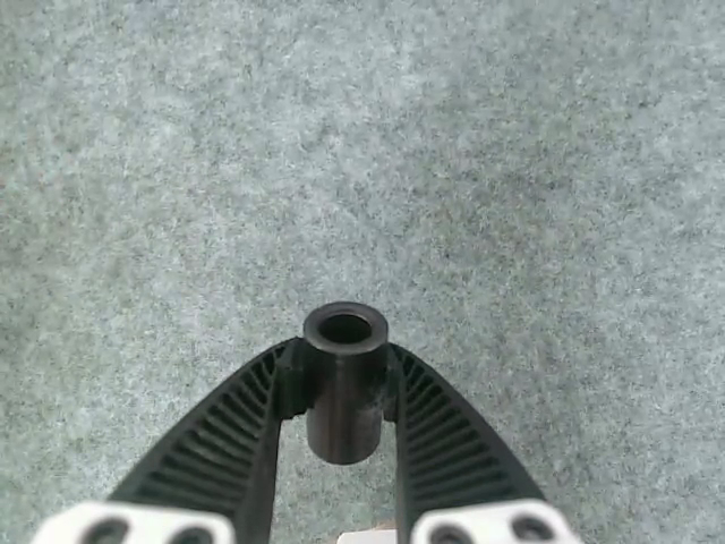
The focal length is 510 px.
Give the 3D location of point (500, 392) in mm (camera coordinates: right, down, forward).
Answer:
(56, 54, 228)

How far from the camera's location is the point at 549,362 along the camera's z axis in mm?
228

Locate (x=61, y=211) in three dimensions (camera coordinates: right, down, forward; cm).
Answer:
(-15.1, -3.0, 24.8)

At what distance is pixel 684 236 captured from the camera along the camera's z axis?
23.0cm

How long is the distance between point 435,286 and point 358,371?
0.124 meters

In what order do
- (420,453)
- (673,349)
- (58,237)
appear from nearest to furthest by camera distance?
(420,453)
(673,349)
(58,237)

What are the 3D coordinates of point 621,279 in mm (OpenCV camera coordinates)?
(111, 3, 230)

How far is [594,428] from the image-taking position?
22.4cm

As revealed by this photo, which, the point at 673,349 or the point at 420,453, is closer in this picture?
the point at 420,453

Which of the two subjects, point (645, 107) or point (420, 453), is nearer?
point (420, 453)

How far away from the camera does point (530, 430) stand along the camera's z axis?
22.6cm

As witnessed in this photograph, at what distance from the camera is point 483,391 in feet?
0.750

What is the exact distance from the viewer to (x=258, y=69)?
24.9cm

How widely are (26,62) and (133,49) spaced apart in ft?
0.186

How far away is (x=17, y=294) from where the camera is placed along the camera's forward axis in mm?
246

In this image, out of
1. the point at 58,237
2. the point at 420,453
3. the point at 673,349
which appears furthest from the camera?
the point at 58,237

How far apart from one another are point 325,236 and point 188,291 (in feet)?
0.229

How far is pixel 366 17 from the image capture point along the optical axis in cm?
24.8

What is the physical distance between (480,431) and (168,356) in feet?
0.605

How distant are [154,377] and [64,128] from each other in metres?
0.131

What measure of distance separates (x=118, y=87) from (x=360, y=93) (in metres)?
0.120

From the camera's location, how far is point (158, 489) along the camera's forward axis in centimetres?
7.9

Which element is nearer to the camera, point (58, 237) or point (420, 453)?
point (420, 453)
